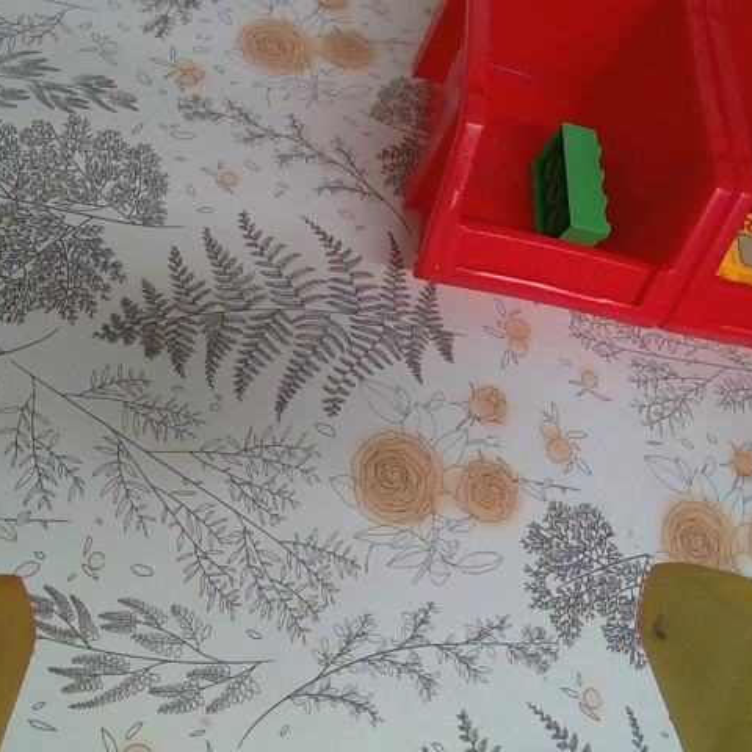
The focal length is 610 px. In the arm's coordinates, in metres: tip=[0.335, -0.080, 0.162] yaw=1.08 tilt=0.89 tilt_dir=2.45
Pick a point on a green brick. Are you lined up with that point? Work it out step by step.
Green brick: at (571, 185)
Spot straight below the gripper: (238, 624)
Offset right in the image ≈ 0.147 m
Offset up in the image ≈ 0.194 m
Image right, in the arm's axes = (cos(yaw), sin(yaw)) = (cos(1.08), sin(1.08)) = (0.471, 0.882)
Image up, in the arm's axes = (-sin(yaw), cos(yaw)) = (-0.882, 0.471)
Move = offset right × image right + offset up × image up = 0.147 × (0.471, 0.882) + 0.194 × (-0.882, 0.471) = (-0.102, 0.221) m
New position = tip + move = (0.335, -0.080) + (-0.102, 0.221) = (0.233, 0.141) m
Length of the move = √((-0.102)² + 0.221²) = 0.243 m
Lined up (within 0.02 m)? 0.243 ≥ 0.02, so no
